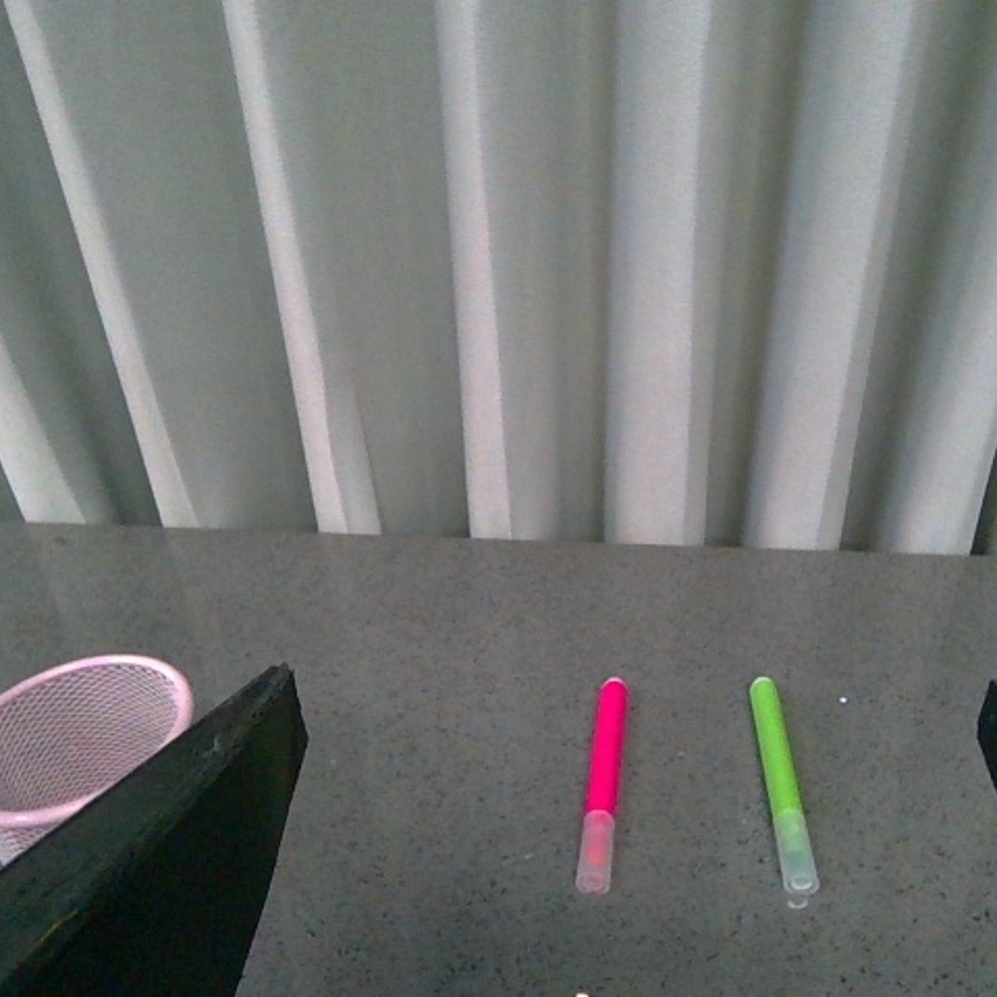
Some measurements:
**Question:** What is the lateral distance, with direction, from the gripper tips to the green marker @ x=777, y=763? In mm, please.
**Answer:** Right 105 millimetres.

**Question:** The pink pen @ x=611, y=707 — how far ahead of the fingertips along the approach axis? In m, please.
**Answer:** 0.27 metres.

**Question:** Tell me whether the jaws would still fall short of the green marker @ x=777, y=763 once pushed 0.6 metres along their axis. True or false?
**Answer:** False.

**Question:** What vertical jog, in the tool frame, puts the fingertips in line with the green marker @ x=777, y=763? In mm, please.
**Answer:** Down 261 millimetres.

